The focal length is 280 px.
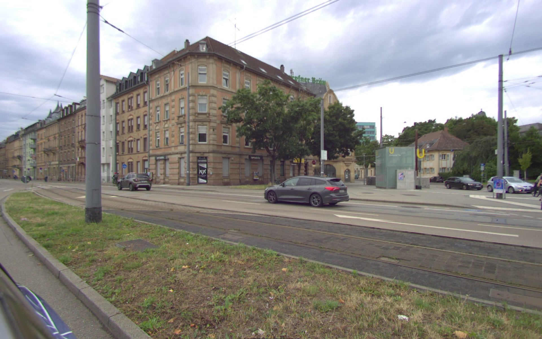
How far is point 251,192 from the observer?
82.3ft

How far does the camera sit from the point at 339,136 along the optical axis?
38.2 m

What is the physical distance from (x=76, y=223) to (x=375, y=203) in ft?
45.7

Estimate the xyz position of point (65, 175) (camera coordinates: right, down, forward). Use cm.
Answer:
(-4716, 154, 6595)

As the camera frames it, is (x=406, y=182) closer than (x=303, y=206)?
No

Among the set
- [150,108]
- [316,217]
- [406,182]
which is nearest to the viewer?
[316,217]

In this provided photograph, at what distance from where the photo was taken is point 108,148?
49.3m

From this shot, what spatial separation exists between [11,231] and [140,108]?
38294mm

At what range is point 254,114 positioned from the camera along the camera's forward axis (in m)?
26.5

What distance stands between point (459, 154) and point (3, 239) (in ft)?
235

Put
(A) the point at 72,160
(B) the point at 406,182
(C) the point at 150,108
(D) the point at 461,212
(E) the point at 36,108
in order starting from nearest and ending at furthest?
1. (D) the point at 461,212
2. (E) the point at 36,108
3. (B) the point at 406,182
4. (C) the point at 150,108
5. (A) the point at 72,160

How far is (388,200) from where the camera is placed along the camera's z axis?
16.4m

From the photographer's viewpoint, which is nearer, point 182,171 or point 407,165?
point 407,165

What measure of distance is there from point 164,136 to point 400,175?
2904 cm

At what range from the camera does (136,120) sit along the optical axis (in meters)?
42.9

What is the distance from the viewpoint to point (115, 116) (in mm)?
46022

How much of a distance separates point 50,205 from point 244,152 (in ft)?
86.3

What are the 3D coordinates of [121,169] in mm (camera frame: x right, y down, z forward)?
(-23880, 100, 46227)

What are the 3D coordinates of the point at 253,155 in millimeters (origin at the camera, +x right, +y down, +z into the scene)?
(-1817, -1735, 38911)

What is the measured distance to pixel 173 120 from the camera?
3590 cm

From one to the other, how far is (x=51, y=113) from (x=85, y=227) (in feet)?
299

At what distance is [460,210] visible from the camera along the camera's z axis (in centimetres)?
1232

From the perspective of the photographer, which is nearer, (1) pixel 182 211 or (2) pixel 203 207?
(1) pixel 182 211
